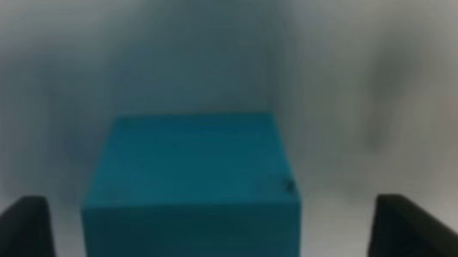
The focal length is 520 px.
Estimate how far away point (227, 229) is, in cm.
10.1
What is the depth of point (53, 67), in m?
0.132
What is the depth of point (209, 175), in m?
0.109
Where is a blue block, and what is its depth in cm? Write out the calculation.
Pixel: (192, 207)
Edges: (85, 201), (299, 201)
Size in the image = 299 − 85 = 214 px
Real size ≈ 4.1 cm
Distance from the camera = focal length × real size ÷ size in the image = 520 × 4.1 ÷ 214 = 10.0 cm
